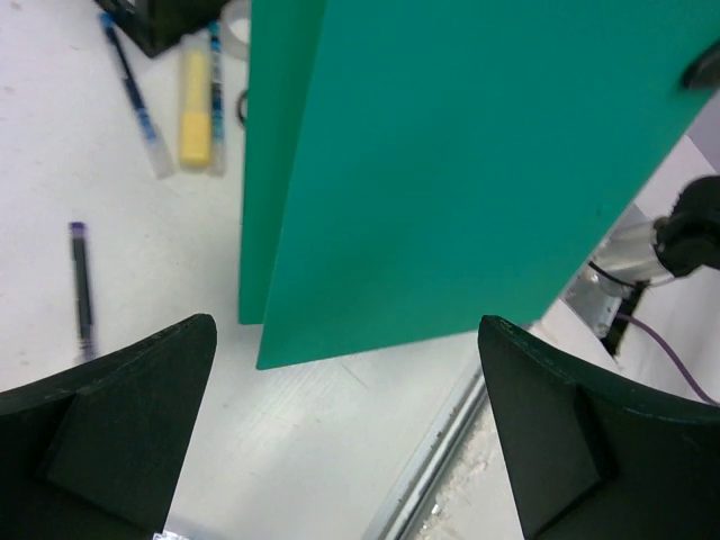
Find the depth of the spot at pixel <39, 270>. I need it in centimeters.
Approximately 30.9 cm
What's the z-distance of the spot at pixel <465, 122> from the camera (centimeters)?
Approximately 18.2 cm
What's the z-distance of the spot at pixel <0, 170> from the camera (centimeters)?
Approximately 31.0 cm
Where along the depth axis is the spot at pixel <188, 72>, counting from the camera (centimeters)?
Approximately 36.7 cm
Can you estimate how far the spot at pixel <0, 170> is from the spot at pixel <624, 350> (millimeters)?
Approximately 641 mm
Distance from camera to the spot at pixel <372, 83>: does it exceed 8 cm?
Yes
